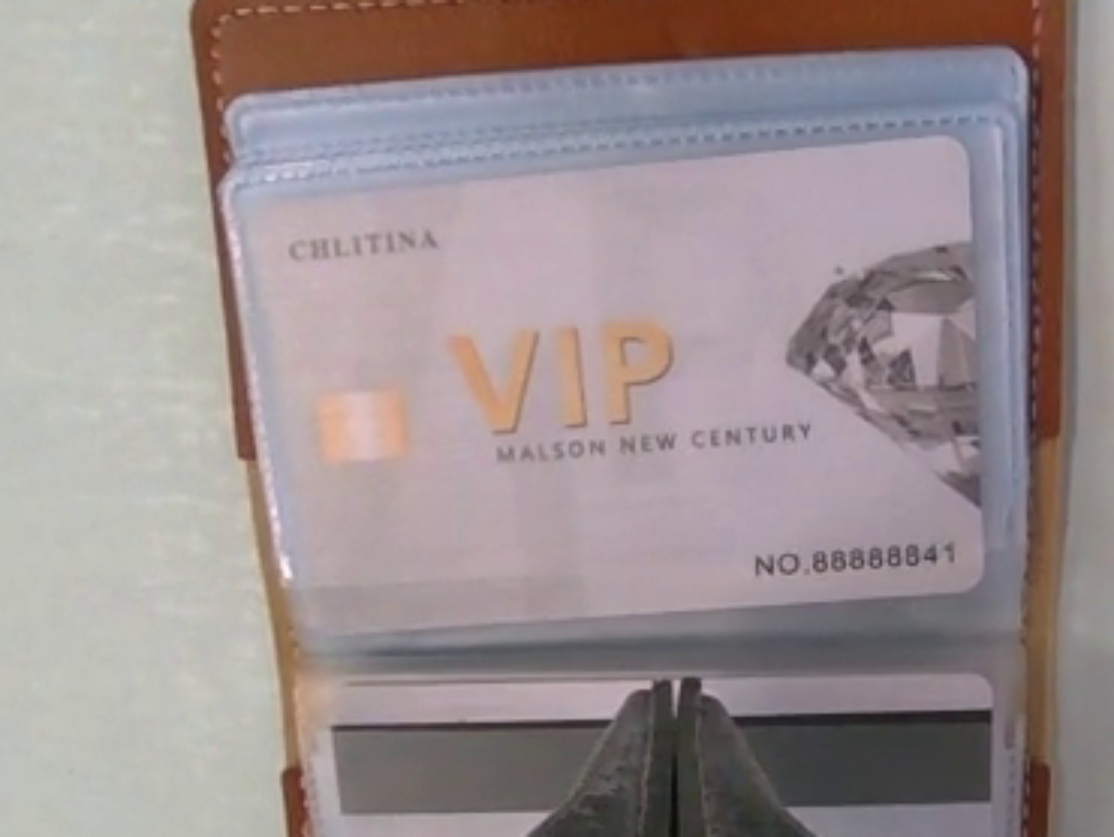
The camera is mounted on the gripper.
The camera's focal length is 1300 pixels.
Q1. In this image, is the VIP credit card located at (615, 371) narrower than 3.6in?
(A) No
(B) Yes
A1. (B)

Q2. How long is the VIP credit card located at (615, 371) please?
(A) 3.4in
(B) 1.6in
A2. (A)

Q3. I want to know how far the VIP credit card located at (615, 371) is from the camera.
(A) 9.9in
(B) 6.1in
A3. (B)

